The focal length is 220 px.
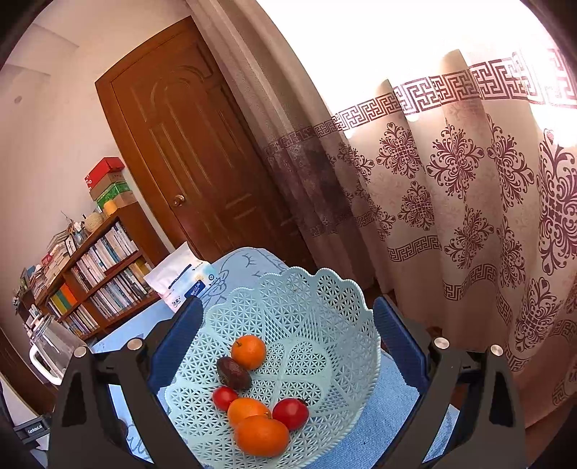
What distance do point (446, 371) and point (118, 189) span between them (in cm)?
145.7

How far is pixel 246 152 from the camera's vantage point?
1.214 m

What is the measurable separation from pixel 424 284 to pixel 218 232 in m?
1.146

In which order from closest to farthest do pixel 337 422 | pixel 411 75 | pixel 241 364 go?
1. pixel 337 422
2. pixel 241 364
3. pixel 411 75

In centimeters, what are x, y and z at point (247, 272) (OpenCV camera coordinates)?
(-7.5, 7.0, 41.7)

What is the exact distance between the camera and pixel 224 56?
700 millimetres

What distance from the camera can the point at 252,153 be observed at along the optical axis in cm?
122.4

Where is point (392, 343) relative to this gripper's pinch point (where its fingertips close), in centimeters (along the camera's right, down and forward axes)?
(4.8, 1.3, -4.4)

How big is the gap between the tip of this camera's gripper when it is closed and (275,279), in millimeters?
128

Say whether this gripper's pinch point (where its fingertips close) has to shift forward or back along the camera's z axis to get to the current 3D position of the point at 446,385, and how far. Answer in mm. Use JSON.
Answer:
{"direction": "back", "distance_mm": 87}

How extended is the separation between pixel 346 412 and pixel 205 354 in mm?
177

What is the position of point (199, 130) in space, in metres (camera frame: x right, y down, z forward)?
(-0.509, -0.620, 1.126)

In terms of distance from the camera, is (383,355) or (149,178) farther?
(149,178)

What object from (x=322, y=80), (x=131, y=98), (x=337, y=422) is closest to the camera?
(x=337, y=422)

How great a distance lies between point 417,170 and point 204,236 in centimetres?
120.8

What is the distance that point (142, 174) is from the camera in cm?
113.3

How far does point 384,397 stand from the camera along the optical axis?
12.9 cm

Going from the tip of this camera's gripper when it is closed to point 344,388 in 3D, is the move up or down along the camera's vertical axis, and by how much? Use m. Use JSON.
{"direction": "down", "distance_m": 0.088}

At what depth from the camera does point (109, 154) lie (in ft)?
3.366

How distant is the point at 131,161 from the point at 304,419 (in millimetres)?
1511

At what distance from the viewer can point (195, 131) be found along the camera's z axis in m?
1.124

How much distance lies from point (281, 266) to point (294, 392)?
26.1 centimetres

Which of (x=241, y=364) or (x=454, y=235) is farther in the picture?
(x=454, y=235)

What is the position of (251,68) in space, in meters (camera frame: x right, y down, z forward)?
(-0.138, -0.660, 0.682)

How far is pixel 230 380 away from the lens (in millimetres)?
178

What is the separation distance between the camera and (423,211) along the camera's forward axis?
51.7 cm

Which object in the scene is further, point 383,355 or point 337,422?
point 383,355
